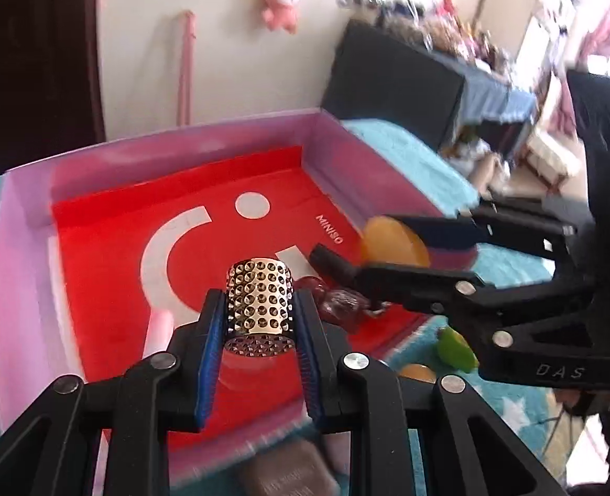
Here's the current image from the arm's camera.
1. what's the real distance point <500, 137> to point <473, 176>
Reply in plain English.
I'd say 13.6 inches.
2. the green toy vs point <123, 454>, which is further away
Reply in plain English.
Probably the green toy.
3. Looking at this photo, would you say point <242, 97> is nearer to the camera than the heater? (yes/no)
I can't spot any heater.
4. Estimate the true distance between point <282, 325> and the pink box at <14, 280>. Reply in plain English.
roughly 7.1 inches
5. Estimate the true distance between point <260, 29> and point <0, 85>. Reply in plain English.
Best guess: 38.6 inches.
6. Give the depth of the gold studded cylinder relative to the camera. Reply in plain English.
About 4.3 inches.
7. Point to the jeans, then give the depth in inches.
No jeans in view, so I can't say.
